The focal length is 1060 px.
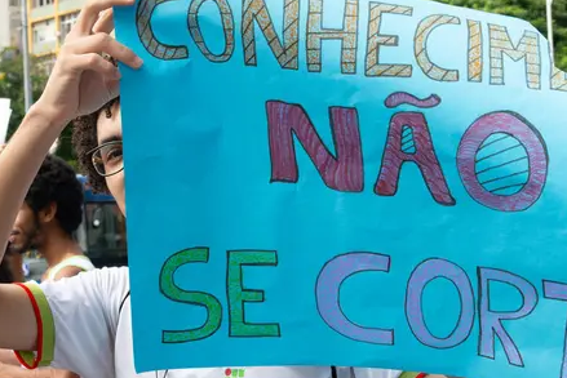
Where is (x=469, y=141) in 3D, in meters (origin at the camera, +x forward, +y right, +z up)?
(1.62, 0.29, 0.07)

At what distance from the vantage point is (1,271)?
406 centimetres

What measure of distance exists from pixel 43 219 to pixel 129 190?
2.53 meters

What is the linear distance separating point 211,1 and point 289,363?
0.58 metres

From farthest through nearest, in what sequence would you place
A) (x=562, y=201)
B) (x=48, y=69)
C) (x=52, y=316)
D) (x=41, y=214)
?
(x=48, y=69)
(x=41, y=214)
(x=52, y=316)
(x=562, y=201)

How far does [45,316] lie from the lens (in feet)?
6.13

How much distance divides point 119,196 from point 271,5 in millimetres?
486

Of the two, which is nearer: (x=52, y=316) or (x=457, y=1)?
(x=52, y=316)

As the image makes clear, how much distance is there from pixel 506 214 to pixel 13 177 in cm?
76

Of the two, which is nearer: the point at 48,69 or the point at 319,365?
the point at 319,365

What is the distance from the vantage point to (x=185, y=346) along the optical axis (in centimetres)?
165

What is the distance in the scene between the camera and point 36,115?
169 centimetres

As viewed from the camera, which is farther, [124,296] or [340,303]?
[124,296]

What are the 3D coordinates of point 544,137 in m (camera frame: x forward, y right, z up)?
(1.58, 0.39, 0.08)

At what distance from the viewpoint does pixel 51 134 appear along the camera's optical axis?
1.69m

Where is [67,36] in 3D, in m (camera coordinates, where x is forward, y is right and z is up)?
(1.68, -0.34, 0.24)

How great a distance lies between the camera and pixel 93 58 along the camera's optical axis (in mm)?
1652

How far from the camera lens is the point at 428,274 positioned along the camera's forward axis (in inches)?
64.3

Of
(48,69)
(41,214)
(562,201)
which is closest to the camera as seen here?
(562,201)

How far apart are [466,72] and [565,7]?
36746 mm

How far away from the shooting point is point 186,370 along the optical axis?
1.86m

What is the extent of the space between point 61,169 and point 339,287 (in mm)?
2698

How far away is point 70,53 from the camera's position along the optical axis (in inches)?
65.8
